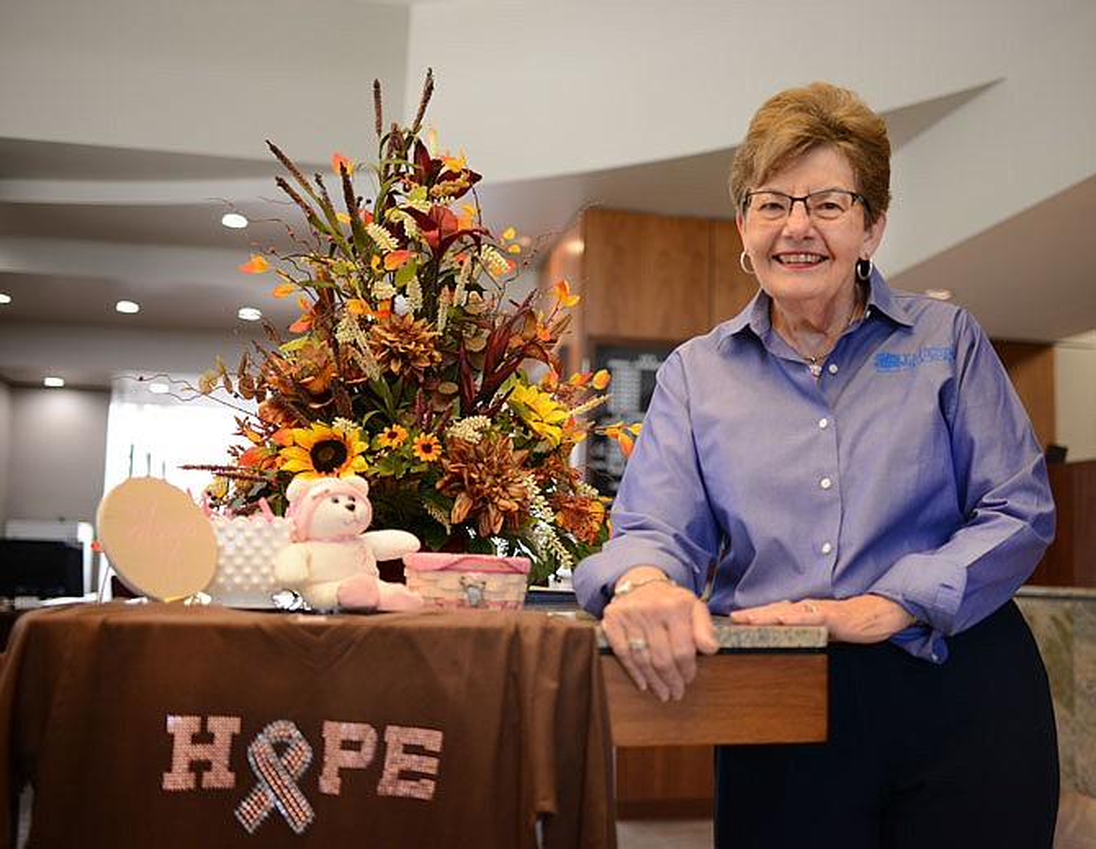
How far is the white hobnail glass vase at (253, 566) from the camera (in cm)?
120.3
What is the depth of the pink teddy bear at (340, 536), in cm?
119.3
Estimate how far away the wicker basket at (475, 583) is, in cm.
121.8
